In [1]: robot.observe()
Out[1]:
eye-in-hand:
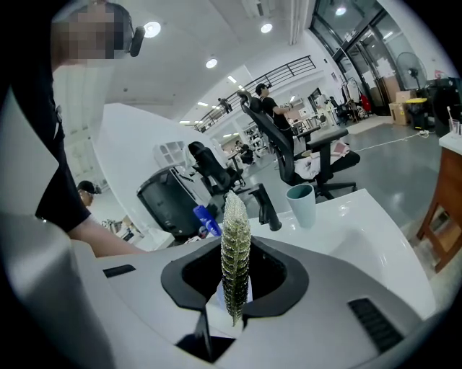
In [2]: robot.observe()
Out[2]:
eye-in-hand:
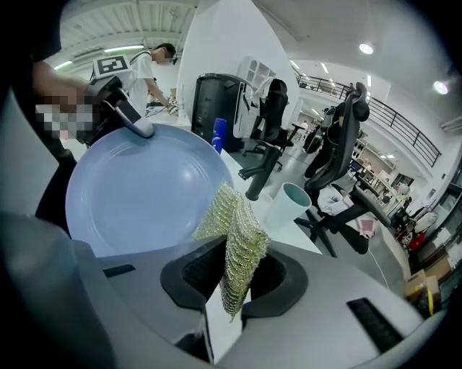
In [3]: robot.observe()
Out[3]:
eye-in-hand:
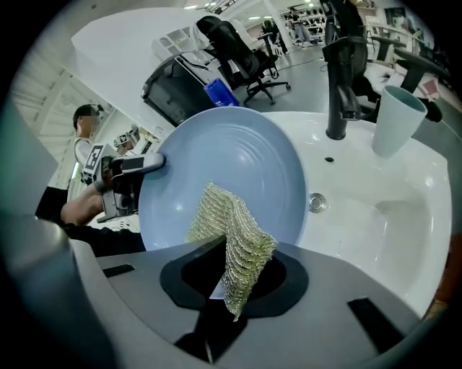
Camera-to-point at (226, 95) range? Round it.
approx. 22cm
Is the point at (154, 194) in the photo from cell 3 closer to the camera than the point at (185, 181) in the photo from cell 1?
yes
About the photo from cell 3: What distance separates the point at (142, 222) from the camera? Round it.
approx. 16cm
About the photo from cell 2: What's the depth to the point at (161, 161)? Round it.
approx. 18cm
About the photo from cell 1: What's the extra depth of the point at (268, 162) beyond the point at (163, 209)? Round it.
approx. 179cm
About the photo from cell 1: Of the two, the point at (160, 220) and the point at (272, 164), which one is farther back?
the point at (272, 164)
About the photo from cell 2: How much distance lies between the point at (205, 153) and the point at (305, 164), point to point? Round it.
approx. 260cm
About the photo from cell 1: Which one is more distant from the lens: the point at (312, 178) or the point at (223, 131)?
the point at (223, 131)
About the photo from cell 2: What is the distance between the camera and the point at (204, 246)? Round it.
approx. 8cm
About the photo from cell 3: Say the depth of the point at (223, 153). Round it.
approx. 16cm
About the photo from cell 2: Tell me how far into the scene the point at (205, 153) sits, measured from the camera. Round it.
approx. 20cm
